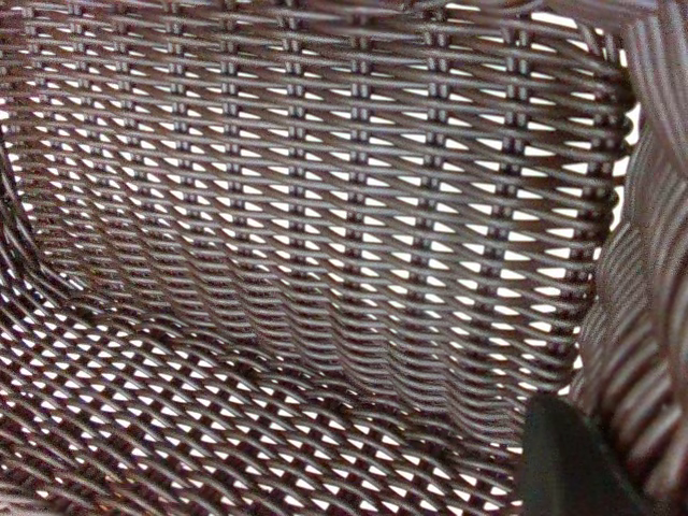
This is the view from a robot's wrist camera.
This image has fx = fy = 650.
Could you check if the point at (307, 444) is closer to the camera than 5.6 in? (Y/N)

N

